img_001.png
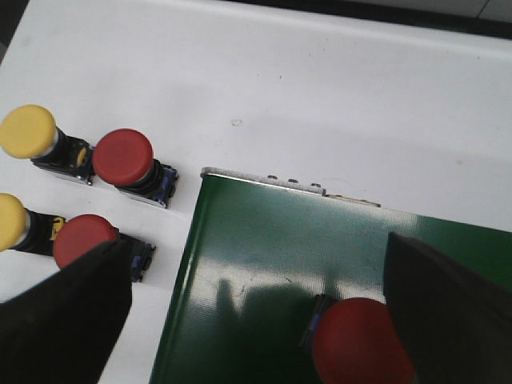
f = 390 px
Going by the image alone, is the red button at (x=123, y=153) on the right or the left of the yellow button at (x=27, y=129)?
right

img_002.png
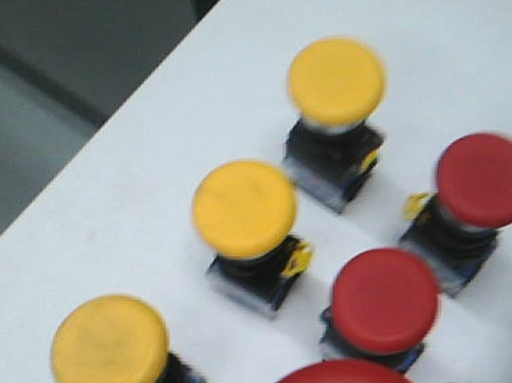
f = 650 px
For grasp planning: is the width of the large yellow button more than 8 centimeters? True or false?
false

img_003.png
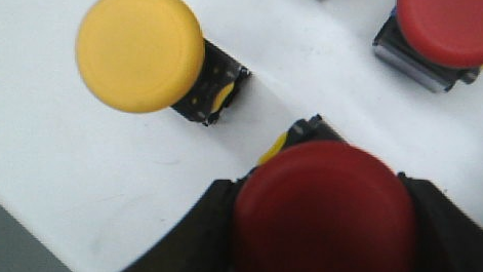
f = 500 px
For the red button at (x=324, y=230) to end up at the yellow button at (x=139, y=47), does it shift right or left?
left

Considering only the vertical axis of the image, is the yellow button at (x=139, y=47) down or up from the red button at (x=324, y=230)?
up

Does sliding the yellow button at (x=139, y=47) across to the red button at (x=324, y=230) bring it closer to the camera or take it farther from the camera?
closer

